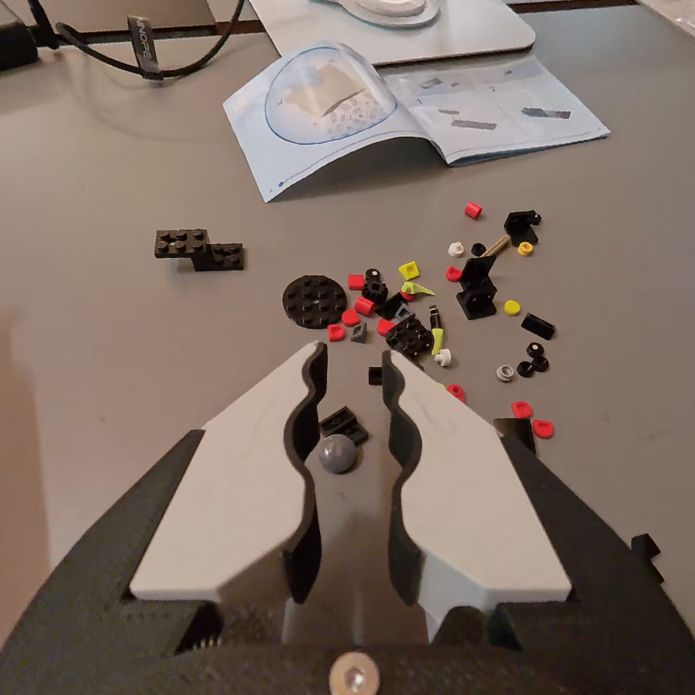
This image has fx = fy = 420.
Q: Camera distance of the spot at pixel (605, 268)? I need it in centimeters. Round it.
A: The spot at pixel (605, 268) sits about 25 centimeters away.
Q: Camera distance of the spot at pixel (130, 588)? I need it in centimeters. Round it.
A: 6 centimeters or so.
Q: Estimate how far from the lens the spot at pixel (323, 247) is. I need it in centimeters. Round it.
A: The spot at pixel (323, 247) sits about 24 centimeters away.
